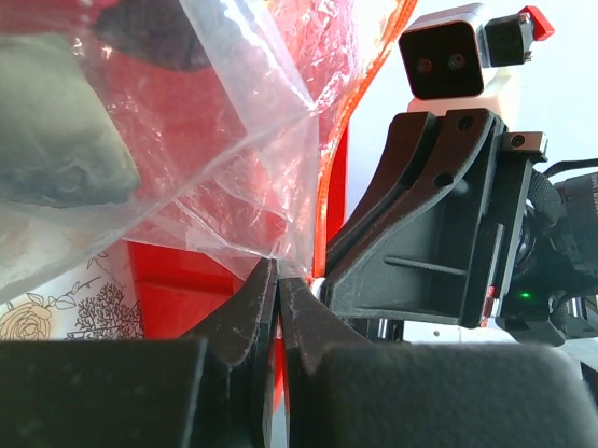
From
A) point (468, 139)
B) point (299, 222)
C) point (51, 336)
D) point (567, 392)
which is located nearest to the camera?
point (567, 392)

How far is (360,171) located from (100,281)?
0.602 m

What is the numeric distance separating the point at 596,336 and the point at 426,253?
0.207 meters

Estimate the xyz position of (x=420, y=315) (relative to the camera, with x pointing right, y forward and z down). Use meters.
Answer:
(0.053, 0.186, 0.039)

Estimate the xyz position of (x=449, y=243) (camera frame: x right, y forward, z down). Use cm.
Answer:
(7.0, 20.0, 0.9)

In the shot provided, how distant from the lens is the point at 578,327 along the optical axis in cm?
30.1

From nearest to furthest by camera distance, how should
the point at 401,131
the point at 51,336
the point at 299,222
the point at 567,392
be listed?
the point at 567,392
the point at 299,222
the point at 51,336
the point at 401,131

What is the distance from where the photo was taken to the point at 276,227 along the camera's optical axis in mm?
140

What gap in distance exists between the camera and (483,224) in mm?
199

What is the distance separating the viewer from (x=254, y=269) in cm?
12.8

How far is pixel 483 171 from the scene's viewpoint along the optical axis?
19.6 centimetres

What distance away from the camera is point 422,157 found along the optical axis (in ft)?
0.691

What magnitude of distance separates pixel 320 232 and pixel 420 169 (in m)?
0.089

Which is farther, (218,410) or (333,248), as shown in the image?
(333,248)

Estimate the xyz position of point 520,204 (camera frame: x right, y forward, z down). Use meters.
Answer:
(0.105, 0.203, -0.009)

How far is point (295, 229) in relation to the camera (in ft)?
0.450

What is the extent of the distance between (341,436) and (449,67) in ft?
0.767

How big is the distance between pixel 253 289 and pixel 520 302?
0.801 ft

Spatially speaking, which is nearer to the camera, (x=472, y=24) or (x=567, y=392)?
(x=567, y=392)

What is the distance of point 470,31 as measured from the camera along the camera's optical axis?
0.209 meters

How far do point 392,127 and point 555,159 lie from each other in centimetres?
58.7

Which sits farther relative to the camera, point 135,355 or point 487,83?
point 487,83

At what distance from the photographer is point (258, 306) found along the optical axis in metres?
0.098
